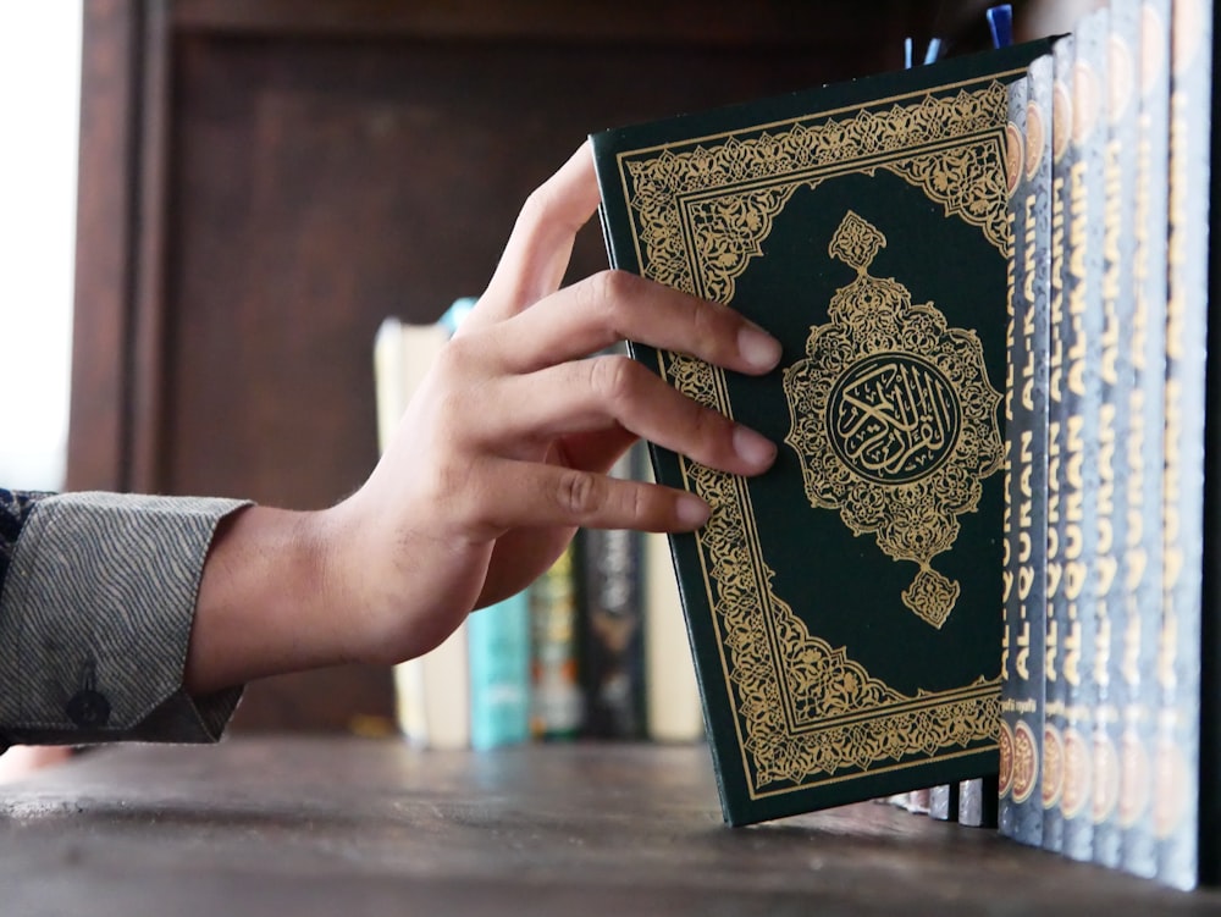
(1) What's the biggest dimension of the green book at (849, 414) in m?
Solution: 0.201 meters
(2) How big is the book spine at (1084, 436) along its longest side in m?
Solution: 0.214 meters
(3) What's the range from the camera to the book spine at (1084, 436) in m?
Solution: 0.498 meters
